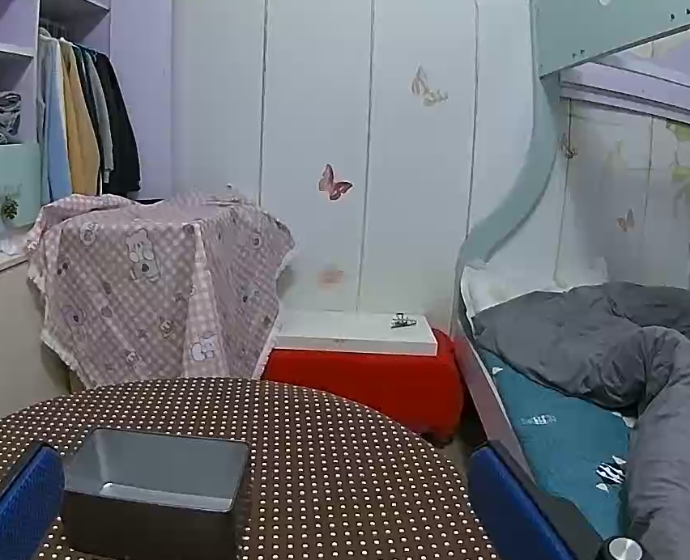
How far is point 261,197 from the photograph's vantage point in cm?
181.9

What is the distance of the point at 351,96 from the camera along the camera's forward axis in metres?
1.729

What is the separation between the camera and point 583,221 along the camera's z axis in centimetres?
181.3

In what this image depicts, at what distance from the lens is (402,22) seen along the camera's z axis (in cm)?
165.7

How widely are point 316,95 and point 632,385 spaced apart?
1.386 metres

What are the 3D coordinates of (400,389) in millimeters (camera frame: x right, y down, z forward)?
(188, 357, 1618)

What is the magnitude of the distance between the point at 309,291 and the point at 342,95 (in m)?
0.747

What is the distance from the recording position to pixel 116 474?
1.269 ft

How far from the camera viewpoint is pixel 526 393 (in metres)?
1.224

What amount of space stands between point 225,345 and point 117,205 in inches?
22.68

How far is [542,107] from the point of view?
1702mm

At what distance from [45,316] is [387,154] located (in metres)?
1.259

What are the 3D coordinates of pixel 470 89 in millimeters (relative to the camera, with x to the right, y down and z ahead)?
(478, -696, 1715)

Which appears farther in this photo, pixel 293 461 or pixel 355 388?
pixel 355 388

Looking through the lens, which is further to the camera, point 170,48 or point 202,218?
point 170,48

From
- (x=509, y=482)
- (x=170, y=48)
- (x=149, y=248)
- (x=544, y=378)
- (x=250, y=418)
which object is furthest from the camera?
(x=170, y=48)

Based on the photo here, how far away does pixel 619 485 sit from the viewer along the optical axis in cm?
83.6

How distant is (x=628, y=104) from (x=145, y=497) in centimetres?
206.1

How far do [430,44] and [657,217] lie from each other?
1.150 meters

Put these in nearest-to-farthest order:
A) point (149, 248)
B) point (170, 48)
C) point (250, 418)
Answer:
1. point (250, 418)
2. point (149, 248)
3. point (170, 48)

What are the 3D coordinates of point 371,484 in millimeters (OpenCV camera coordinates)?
(29, 190, 443)

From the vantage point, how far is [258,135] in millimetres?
1762

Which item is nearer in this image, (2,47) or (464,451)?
(2,47)
